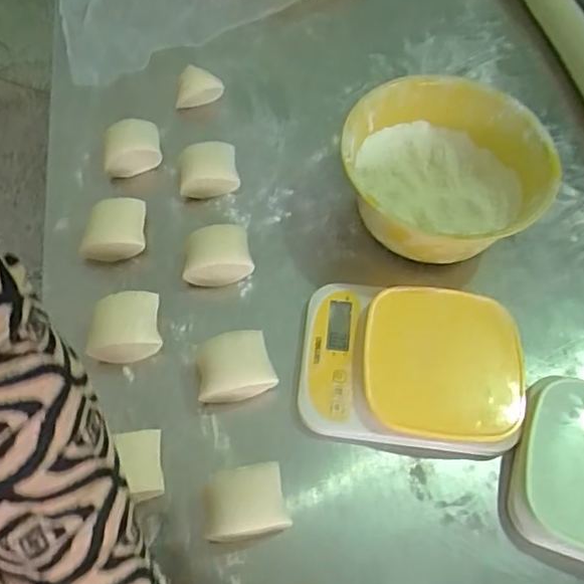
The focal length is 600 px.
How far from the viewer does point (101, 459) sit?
1.042ft

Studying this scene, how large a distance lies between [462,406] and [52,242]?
0.428 meters

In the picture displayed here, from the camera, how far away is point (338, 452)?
1.709ft

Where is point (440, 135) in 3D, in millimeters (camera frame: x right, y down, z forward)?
(164, -173, 658)

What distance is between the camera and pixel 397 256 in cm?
61.9

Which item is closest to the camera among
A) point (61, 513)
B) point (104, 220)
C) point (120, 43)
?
point (61, 513)

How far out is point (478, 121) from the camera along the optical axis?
25.07 inches

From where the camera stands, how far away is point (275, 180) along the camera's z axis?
652 mm

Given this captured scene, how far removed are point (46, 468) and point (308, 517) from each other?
0.864 feet

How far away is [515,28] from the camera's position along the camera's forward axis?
82.0 cm

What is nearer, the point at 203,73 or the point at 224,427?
the point at 224,427

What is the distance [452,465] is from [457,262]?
20.6 cm

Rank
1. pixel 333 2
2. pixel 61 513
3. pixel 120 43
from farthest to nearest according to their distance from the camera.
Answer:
pixel 333 2 > pixel 120 43 > pixel 61 513

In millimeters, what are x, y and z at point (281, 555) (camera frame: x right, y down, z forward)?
(-8, 212, 481)

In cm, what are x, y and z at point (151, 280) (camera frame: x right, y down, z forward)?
(-14.3, -1.1, 60.4)

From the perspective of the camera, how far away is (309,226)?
632 millimetres

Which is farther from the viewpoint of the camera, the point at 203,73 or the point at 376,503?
the point at 203,73

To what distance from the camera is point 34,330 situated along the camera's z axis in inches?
11.33

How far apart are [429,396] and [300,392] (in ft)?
0.371

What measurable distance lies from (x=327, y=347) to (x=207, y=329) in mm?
119

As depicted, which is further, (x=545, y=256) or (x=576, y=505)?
(x=545, y=256)

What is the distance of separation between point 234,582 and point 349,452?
0.457 feet

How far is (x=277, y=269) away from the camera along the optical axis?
61.0 centimetres
